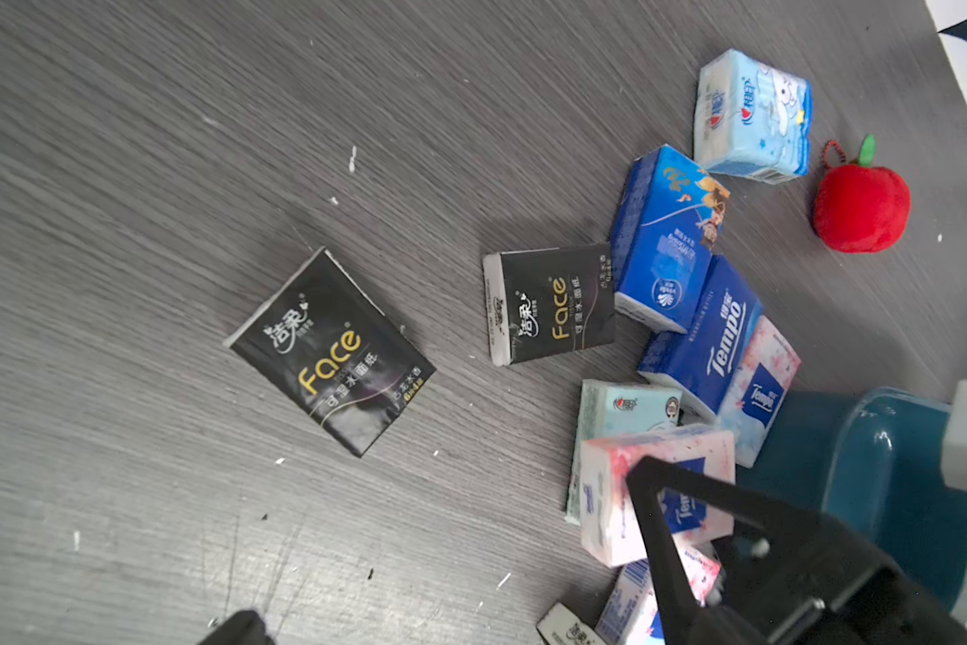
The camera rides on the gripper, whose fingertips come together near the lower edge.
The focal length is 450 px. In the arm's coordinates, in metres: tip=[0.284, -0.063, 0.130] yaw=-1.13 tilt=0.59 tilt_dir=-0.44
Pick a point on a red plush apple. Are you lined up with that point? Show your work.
Red plush apple: at (862, 201)
Going straight down, the gripper lands at: (350, 481)
Error right in the picture ~ 0.328 m
Error up in the picture ~ 0.137 m
Picture right, in the arm's axes = (cos(yaw), sin(yaw)) = (cos(-1.13), sin(-1.13)) = (0.427, -0.904)
Picture up, in the arm's axes = (-sin(yaw), cos(yaw)) = (0.904, 0.427)
Move = error right * picture right + error up * picture up = 0.328 * (0.427, -0.904) + 0.137 * (0.904, 0.427) = (0.264, -0.238) m
New position = tip + move = (0.284, -0.063) + (0.264, -0.238) = (0.548, -0.301) m
Length of the move = sqrt(0.264**2 + (-0.238)**2) = 0.355 m
Lined up (within 0.02 m)? 0.355 >= 0.02, so no
